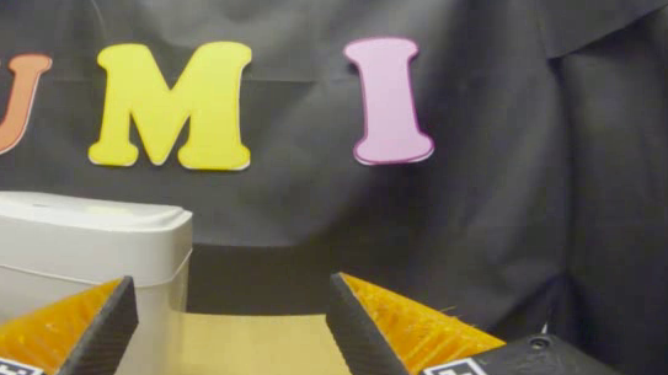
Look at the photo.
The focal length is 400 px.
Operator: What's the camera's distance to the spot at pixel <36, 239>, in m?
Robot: About 0.205m.
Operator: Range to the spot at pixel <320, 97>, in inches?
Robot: Looks like 30.4in.
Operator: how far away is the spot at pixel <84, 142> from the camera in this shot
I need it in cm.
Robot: Around 70.8cm.
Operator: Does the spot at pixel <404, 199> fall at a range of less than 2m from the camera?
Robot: Yes.
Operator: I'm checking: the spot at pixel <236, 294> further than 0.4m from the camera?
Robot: Yes.
